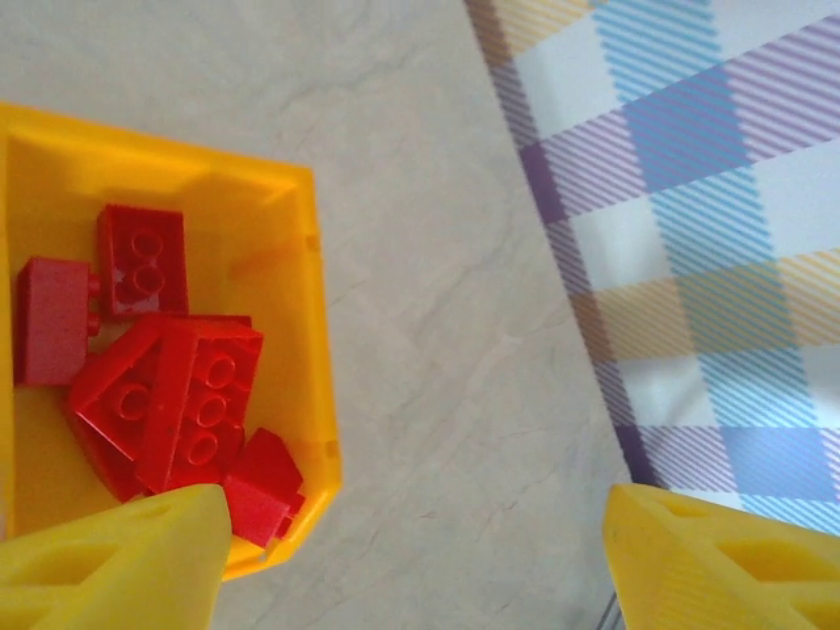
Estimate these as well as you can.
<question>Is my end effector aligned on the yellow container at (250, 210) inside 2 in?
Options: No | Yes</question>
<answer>No</answer>
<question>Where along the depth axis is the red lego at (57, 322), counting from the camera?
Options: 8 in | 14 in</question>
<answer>8 in</answer>
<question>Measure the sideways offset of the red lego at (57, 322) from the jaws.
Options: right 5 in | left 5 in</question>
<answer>left 5 in</answer>
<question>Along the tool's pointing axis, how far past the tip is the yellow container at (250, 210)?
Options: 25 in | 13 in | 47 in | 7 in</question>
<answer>7 in</answer>
